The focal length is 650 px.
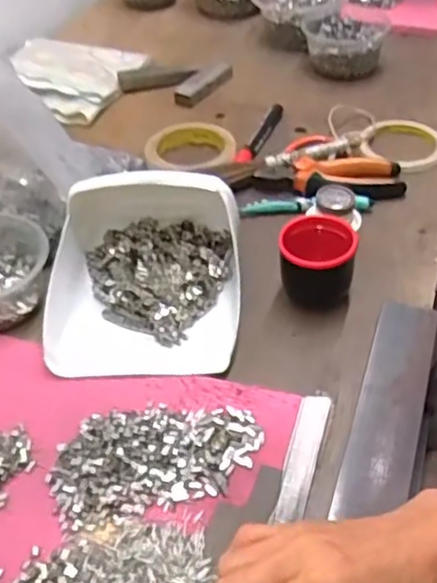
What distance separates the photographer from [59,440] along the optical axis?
1.559 feet

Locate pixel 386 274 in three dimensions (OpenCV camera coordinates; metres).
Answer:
(0.153, -0.015, 0.579)

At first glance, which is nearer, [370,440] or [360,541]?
[360,541]

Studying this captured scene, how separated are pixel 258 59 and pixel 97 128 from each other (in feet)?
0.834

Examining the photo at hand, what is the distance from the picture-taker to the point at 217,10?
1.007 meters

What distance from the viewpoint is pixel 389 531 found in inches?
13.32

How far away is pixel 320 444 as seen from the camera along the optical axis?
1.492 feet

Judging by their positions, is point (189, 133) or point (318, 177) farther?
point (189, 133)

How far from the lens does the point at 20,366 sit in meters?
0.533

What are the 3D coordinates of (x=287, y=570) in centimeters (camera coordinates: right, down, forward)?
(3.5, 14.2, 32.3)

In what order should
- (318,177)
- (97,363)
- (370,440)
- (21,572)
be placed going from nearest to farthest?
(21,572) → (370,440) → (97,363) → (318,177)

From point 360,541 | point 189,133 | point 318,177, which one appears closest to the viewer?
point 360,541

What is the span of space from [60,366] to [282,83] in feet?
1.615

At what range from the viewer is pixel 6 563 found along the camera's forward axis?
0.414m

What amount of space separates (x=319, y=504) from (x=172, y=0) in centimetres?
87.1

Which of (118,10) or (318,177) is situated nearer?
(318,177)

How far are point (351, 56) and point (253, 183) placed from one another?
0.260 metres

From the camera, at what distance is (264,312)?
1.873ft

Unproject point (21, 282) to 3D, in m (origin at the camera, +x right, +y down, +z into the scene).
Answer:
(-0.163, -0.006, 0.576)

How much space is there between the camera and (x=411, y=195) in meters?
0.659

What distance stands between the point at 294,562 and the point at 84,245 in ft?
1.209

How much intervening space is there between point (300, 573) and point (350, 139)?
20.29 inches

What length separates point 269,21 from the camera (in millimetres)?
946
